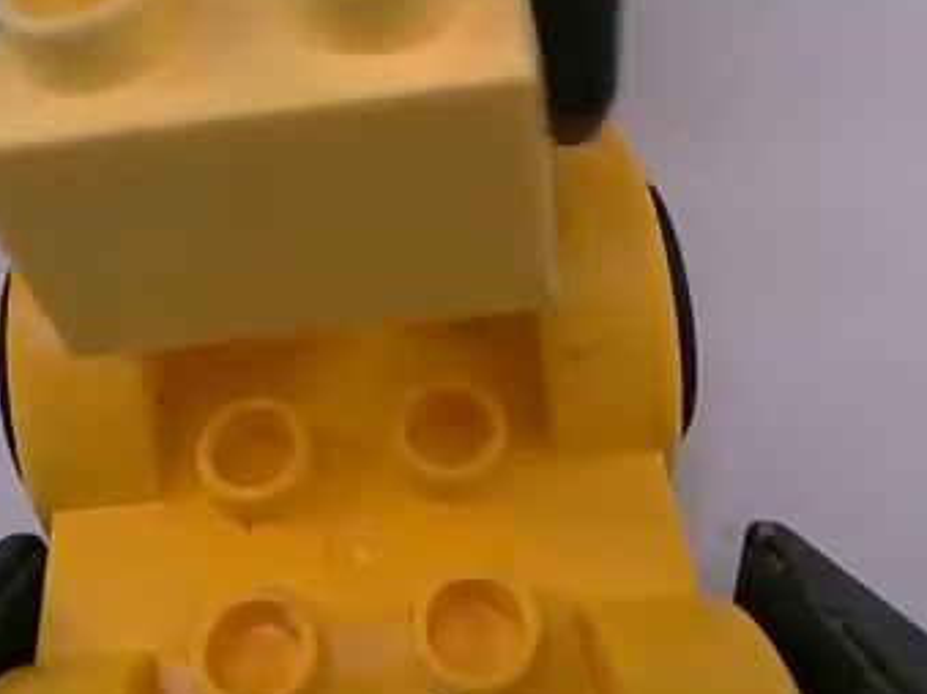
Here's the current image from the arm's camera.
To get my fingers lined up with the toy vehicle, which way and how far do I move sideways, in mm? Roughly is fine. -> left by 4 mm
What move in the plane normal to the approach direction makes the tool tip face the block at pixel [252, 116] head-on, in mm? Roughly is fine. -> left by 8 mm / up by 51 mm
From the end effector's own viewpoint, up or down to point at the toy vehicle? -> up
